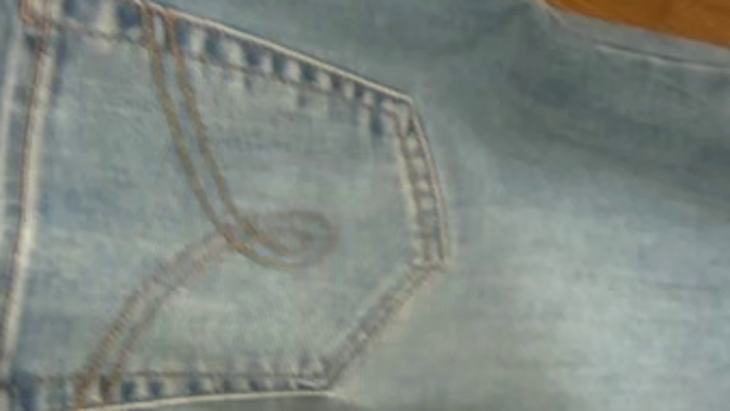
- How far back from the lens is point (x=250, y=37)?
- 246 millimetres
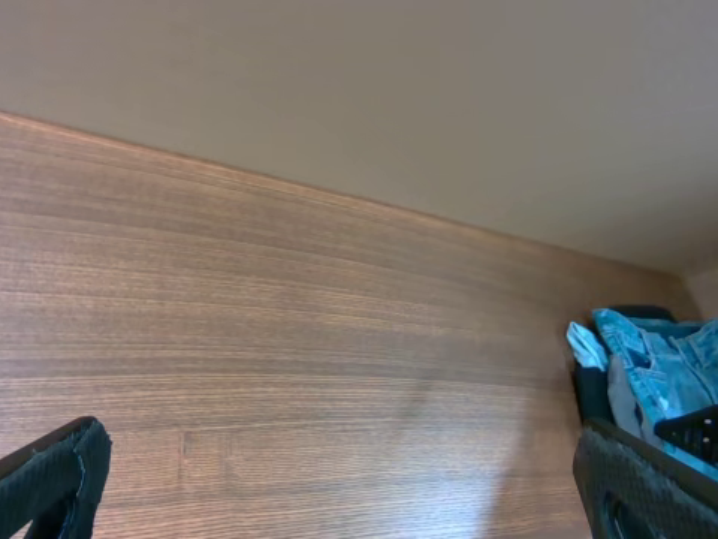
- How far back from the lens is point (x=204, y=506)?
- 349 millimetres
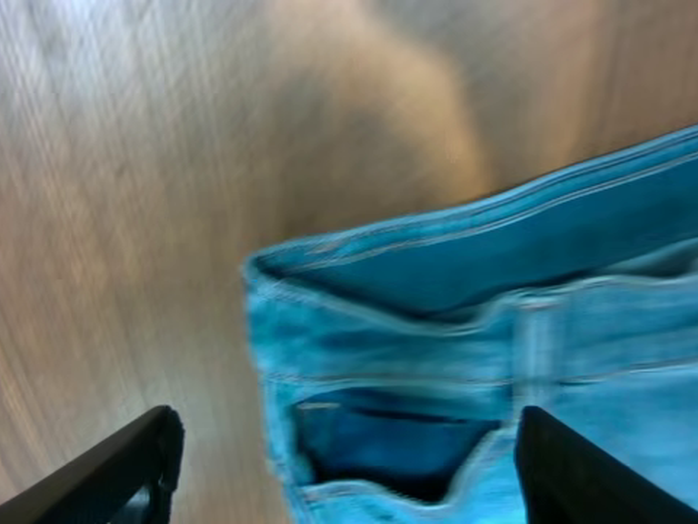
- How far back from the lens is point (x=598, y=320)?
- 166 millimetres
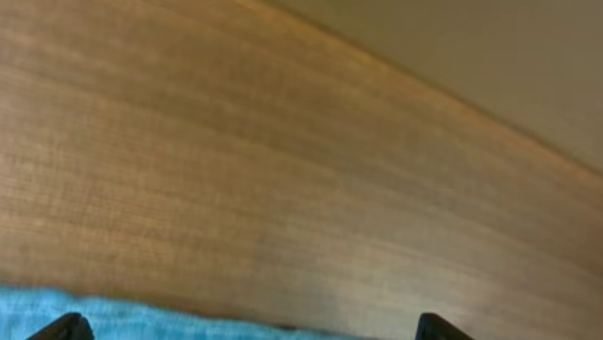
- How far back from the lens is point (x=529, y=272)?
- 411 millimetres
